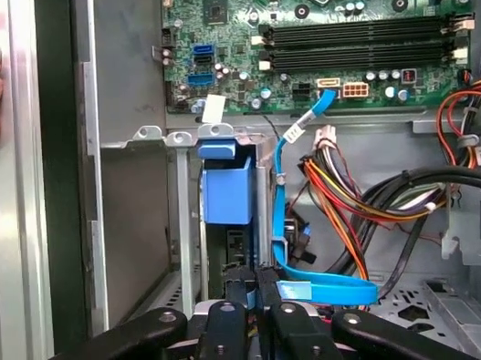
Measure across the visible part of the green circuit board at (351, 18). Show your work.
Real span ≈ 24.0 cm
Endpoints: (162, 18), (463, 18)
Apparent span = 463 − 162 = 301 px
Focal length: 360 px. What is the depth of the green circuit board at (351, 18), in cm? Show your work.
Depth = focal length × real span / apparent span = 360 × 24.0 / 301 = 28.7 cm
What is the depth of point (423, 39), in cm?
27.9
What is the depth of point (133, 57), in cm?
27.3
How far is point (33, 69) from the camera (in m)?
0.374
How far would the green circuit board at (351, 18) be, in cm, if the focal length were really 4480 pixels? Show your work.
Depth = focal length × real span / apparent span = 4480 × 24.0 / 301 = 357.2 cm
